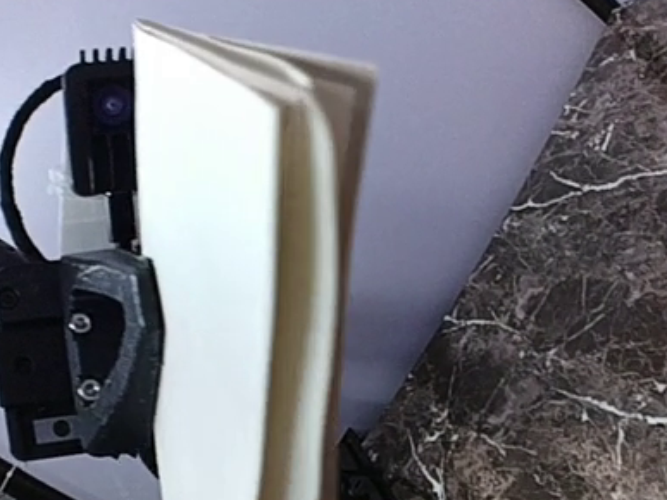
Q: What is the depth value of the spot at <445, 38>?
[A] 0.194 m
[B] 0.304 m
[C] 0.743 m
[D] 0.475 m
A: [C]
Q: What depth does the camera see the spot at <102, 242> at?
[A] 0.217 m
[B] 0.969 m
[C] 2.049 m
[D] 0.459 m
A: [A]
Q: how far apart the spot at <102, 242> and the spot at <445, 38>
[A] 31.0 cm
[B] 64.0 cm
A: [B]
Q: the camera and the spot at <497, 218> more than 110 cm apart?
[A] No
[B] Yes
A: [A]
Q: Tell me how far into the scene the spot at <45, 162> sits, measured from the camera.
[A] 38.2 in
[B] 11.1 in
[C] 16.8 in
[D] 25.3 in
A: [D]
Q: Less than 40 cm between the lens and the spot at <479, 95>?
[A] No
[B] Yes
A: [A]
